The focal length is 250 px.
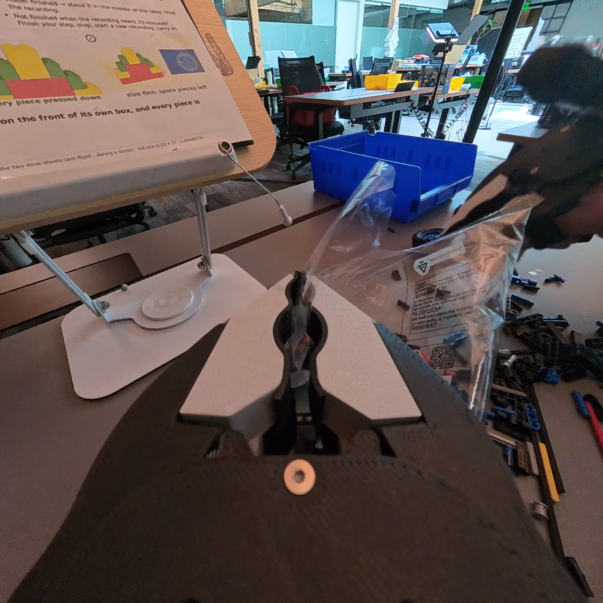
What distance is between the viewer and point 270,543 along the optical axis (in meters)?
0.04

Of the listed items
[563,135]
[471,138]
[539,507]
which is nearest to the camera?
[539,507]

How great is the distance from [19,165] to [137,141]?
7.7 centimetres

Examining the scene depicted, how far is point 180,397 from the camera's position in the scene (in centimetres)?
6.9

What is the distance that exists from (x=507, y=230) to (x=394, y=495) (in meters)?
0.21

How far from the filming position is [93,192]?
18.6 cm

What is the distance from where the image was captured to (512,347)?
0.896 ft

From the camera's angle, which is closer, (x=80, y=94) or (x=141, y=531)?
(x=141, y=531)

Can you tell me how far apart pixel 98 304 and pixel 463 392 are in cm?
37.6

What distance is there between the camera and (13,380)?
0.853 ft

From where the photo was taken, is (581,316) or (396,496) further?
(581,316)

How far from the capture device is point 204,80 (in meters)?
0.24

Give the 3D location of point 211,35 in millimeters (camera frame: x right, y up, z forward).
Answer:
(-91, 270, 257)

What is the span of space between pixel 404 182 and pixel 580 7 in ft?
25.96

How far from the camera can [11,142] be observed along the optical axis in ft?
0.56

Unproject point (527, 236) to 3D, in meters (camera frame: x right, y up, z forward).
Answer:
(0.219, 0.063, 0.246)

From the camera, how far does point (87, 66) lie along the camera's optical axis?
197mm
